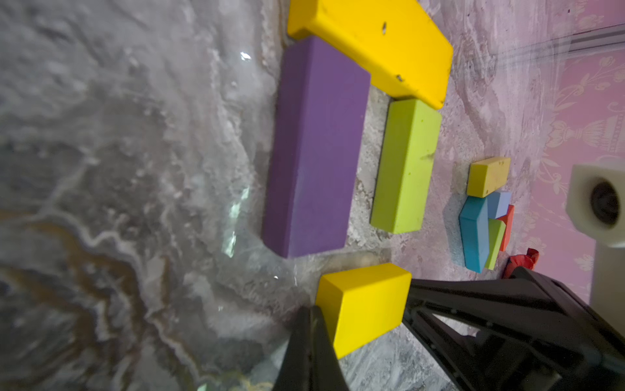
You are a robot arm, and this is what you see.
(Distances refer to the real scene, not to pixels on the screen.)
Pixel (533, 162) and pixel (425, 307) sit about 21.6 in from each other.
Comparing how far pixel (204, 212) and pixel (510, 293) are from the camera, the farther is pixel (510, 293).
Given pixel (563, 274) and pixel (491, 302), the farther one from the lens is pixel (563, 274).
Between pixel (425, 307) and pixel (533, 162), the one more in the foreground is pixel (425, 307).
